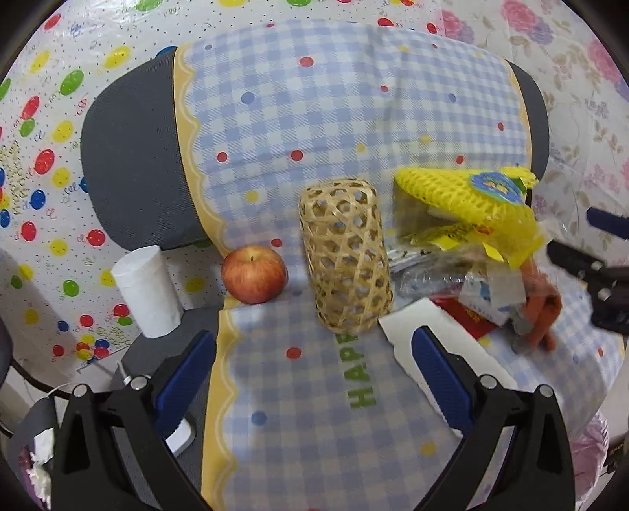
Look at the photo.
Depth reading at the spot at (233, 321) in millimetres? Tell me briefly.
Answer: That's 281 mm.
Depth reading at the spot at (449, 346) in millimetres? Tell me briefly.
Answer: That's 194 mm.
Depth reading at the spot at (240, 157) in millimetres? Tell me briefly.
Answer: That's 238 mm.
Depth reading at the spot at (219, 199) in millimetres? Tell me briefly.
Answer: That's 260 mm.
Depth reading at the spot at (115, 313) in millimetres? Tell me briefly.
Answer: That's 408 mm.
Depth reading at the spot at (190, 230) in millimetres? Tell me briefly.
Answer: That's 276 mm.
How far from the camera would you say the spot at (472, 297) is in millimetres? Tell me briefly.
Answer: About 219 mm from the camera.
